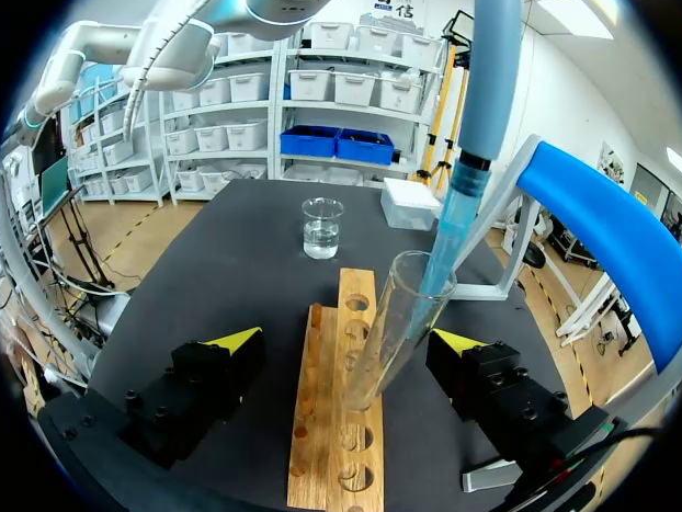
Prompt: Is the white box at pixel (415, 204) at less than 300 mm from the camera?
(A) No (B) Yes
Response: (A)

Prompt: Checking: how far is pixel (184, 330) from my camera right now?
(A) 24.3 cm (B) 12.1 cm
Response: (A)

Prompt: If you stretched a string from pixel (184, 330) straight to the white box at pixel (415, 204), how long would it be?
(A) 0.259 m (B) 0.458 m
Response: (B)

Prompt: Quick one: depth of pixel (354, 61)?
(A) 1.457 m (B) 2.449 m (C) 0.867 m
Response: (A)

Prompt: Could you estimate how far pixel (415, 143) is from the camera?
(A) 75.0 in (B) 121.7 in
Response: (A)

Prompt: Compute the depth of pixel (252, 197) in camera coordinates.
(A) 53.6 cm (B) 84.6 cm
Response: (A)

